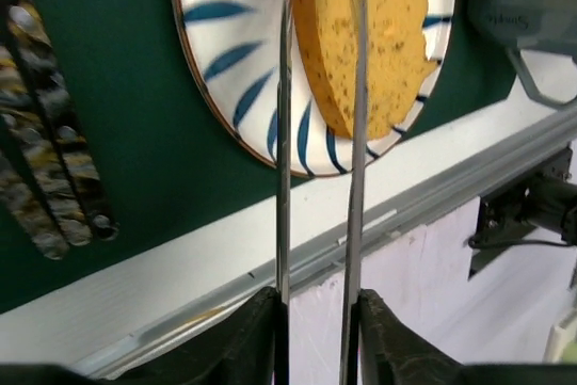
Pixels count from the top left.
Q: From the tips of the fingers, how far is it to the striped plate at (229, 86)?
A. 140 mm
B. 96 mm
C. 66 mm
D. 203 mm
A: A.
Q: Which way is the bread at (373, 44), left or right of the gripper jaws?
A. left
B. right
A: B.
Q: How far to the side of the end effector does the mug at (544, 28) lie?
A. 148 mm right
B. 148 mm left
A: A.
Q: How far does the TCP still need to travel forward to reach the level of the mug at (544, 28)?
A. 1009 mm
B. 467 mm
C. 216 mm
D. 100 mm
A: C.
